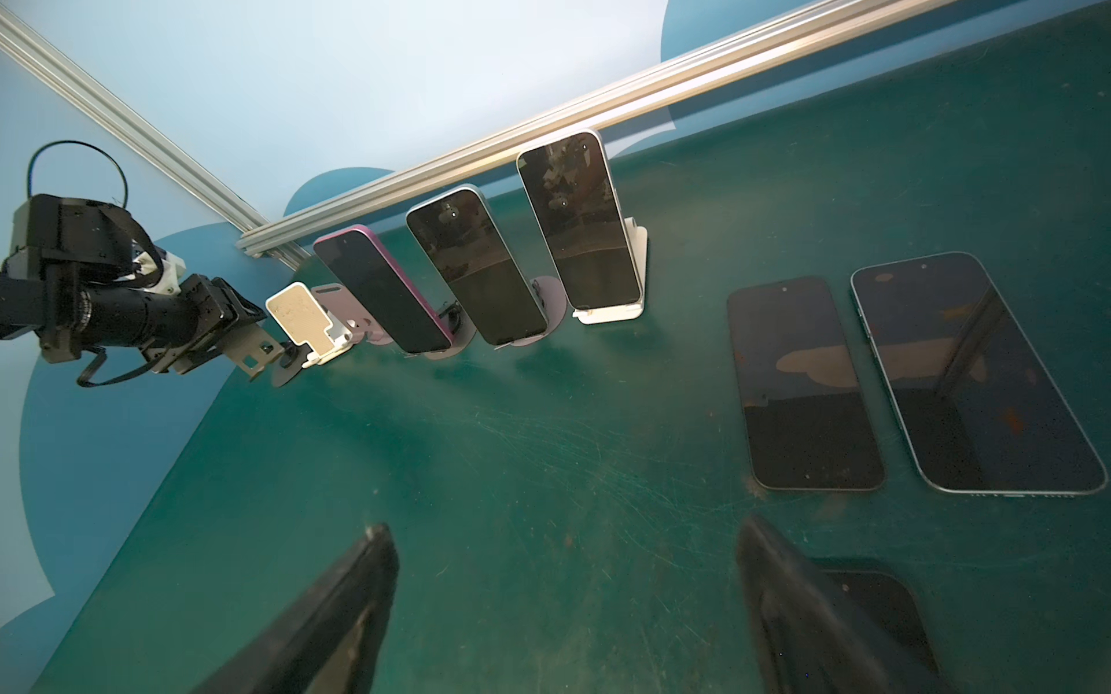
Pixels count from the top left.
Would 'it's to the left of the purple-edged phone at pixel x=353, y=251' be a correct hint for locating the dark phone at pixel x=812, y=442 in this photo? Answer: No.
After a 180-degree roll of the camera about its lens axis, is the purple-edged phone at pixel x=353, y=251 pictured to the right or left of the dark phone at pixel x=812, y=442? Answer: Right.
